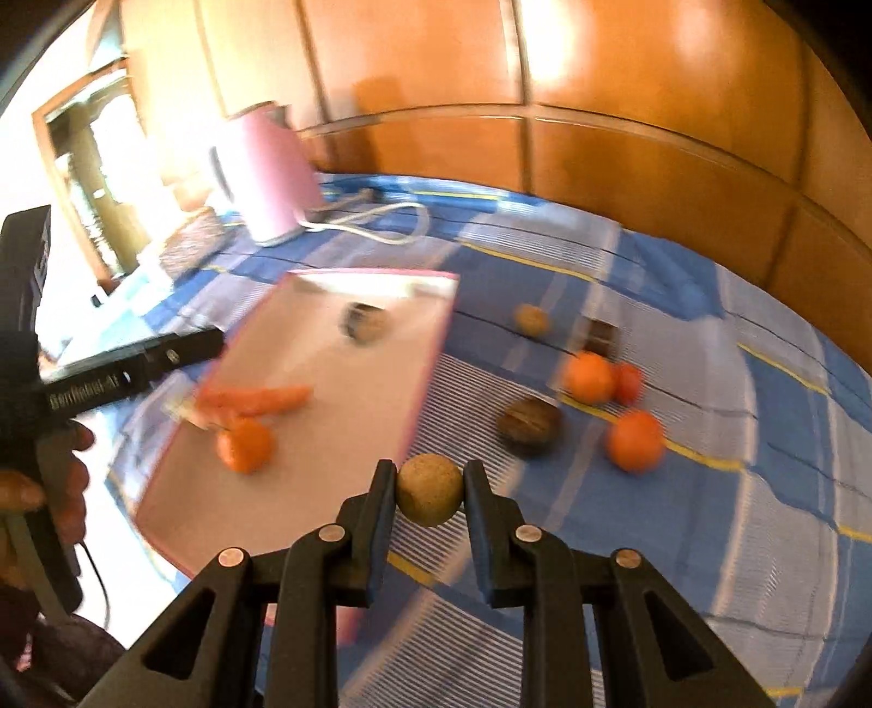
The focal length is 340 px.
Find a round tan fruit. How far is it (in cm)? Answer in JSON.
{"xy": [428, 488], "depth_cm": 10.9}
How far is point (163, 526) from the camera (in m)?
0.18
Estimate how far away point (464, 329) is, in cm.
28.9
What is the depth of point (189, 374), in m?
0.30
